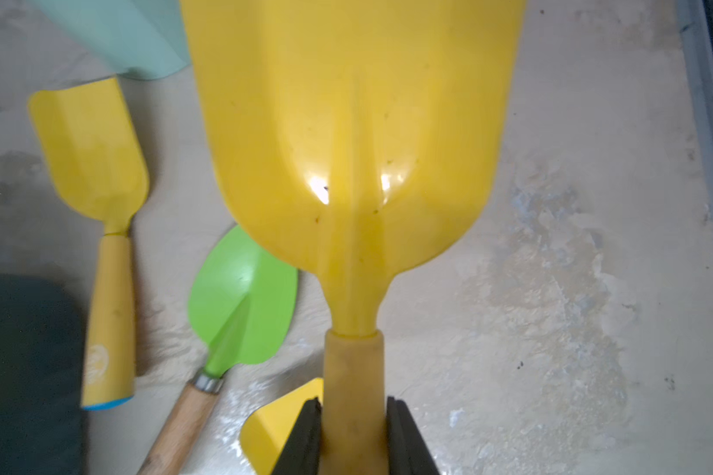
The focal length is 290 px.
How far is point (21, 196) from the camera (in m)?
0.228
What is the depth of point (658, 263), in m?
0.200
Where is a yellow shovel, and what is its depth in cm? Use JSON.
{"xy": [79, 117], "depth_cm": 21.4}
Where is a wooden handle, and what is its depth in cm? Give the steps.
Pixel: (161, 467)
Opposite edges: (152, 447), (183, 463)
Size in pixels = √((183 - 152)² + (463 - 447)²) = 35 px
Actual size ≈ 2.1 cm
Depth = focal length × actual size / size in pixels = 290 × 2.1 / 35 = 17.4 cm
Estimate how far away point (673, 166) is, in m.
0.204
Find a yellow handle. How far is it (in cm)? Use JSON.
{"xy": [112, 323], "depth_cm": 19.0}
